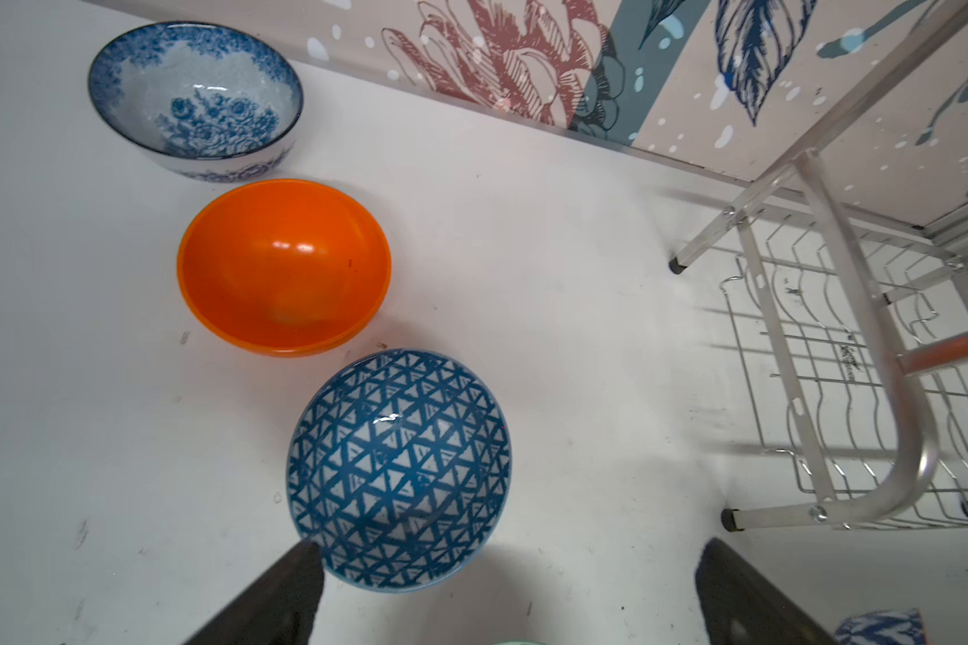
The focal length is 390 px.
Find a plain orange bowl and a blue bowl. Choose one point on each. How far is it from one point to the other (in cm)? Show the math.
Plain orange bowl: pixel (285, 252), depth ≈ 26.2 cm
Blue bowl: pixel (400, 460), depth ≈ 25.0 cm
Difference across the image ≈ 15.2 cm
Depth difference = 26.2 - 25.0 = 1.2 cm
Distance = √(difference across the image² + depth difference²) = √(15.2² + 1.2²) = 15.2 cm
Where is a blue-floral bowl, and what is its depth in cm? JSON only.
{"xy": [193, 89], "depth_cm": 29.0}
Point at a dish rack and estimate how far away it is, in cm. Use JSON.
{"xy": [908, 397], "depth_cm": 20.4}
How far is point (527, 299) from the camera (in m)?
0.34
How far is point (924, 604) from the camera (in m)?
0.34
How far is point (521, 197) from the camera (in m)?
0.38
